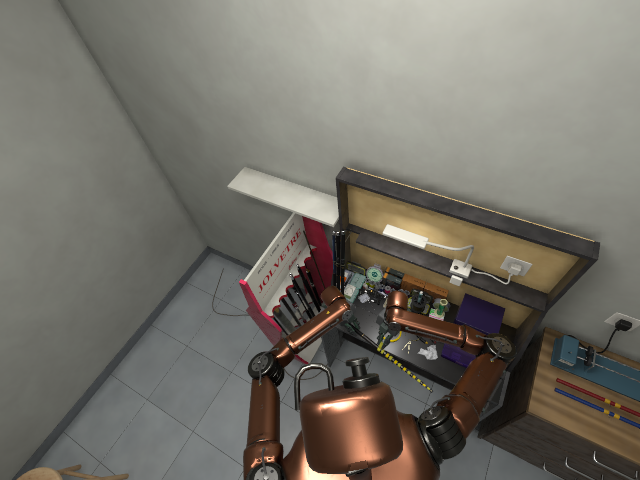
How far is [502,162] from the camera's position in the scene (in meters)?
1.031

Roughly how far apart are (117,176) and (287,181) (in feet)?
3.314

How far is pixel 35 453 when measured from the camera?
6.831ft

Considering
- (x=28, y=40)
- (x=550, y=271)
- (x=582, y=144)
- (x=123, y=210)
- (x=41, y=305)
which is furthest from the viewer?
(x=123, y=210)

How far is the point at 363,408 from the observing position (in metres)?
0.512

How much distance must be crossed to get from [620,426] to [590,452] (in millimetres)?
159

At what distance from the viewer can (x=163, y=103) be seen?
5.387 ft

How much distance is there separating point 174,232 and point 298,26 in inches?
71.67

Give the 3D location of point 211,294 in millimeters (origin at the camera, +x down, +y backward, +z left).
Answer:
(405, -2677, 807)

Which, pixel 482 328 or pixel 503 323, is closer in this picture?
pixel 482 328

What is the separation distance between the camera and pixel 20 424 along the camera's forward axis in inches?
76.55

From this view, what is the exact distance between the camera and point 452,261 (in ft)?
4.646

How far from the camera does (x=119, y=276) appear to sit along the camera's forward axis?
2.192m

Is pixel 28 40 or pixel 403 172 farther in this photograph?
pixel 28 40

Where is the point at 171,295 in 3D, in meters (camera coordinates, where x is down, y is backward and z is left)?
(0.410, -2.660, 1.098)

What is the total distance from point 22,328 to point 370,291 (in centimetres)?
172.3

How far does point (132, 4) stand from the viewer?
1.269 metres

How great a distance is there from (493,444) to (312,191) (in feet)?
5.262

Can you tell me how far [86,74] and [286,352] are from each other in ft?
5.041

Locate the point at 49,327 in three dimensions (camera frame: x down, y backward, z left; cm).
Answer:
(46.2, -190.1, 142.9)

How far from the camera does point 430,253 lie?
1.447m

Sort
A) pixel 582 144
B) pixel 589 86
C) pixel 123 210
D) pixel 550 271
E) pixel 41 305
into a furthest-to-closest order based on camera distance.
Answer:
pixel 123 210 → pixel 41 305 → pixel 550 271 → pixel 582 144 → pixel 589 86

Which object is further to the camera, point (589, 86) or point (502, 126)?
point (502, 126)
